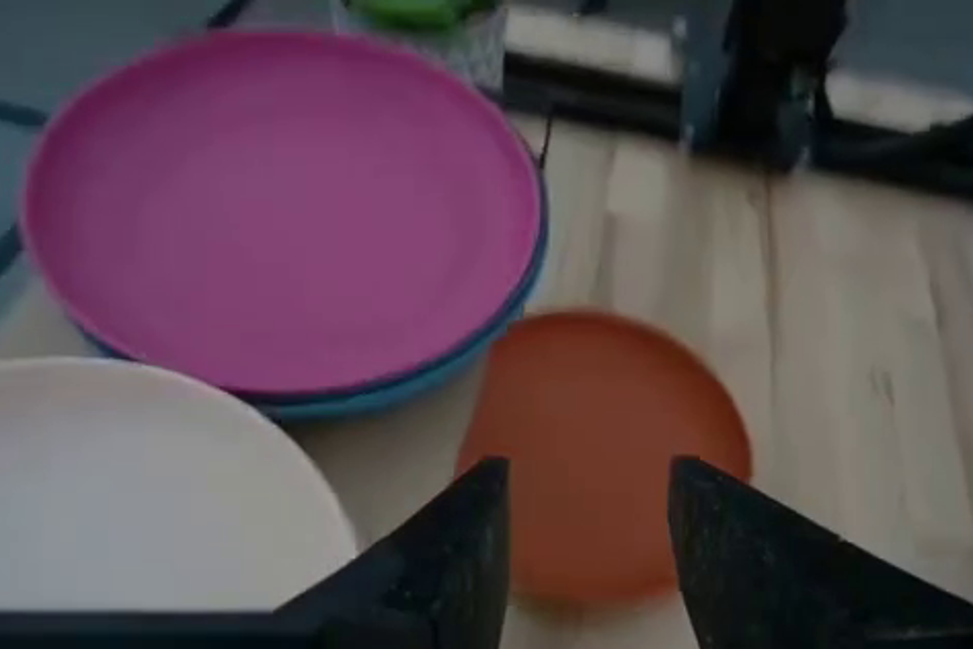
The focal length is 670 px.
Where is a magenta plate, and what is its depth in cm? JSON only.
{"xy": [282, 216], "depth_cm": 27.3}
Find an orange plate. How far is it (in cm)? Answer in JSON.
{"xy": [602, 401], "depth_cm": 43.9}
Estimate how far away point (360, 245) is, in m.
0.271
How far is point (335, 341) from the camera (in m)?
0.239
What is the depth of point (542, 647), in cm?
35.6
